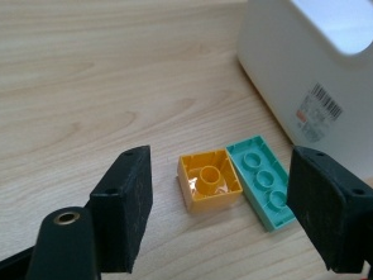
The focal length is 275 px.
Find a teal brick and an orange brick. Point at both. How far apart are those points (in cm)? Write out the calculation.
Teal brick: at (261, 182), depth ≈ 18.6 cm
Orange brick: at (210, 182), depth ≈ 17.9 cm
Difference across the image ≈ 3.5 cm
Depth difference = 18.6 - 17.9 = 0.7 cm
Total distance = √(difference across the image² + depth difference²) = √(3.5² + 0.7²) = 3.6 cm
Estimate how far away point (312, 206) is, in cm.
8.5
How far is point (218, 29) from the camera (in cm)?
28.8
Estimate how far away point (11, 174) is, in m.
0.172
